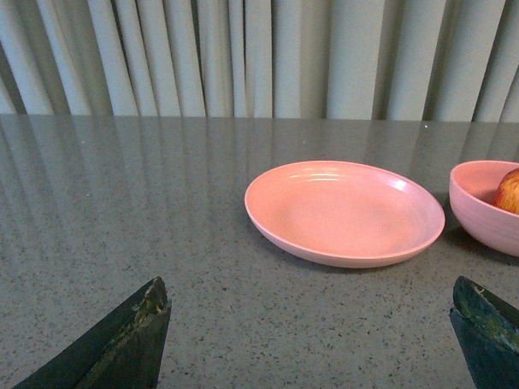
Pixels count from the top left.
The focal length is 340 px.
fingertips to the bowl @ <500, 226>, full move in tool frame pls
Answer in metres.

Right: 0.169 metres, down: 0.074 metres and forward: 0.145 metres.

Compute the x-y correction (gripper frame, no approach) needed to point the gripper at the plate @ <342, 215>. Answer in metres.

Right: 0.063 metres and down: 0.111 metres.

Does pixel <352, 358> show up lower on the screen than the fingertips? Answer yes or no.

Yes.

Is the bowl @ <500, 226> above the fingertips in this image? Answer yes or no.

Yes.

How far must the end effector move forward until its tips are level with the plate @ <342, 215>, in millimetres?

225 millimetres.

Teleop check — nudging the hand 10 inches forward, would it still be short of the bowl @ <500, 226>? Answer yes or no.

No.

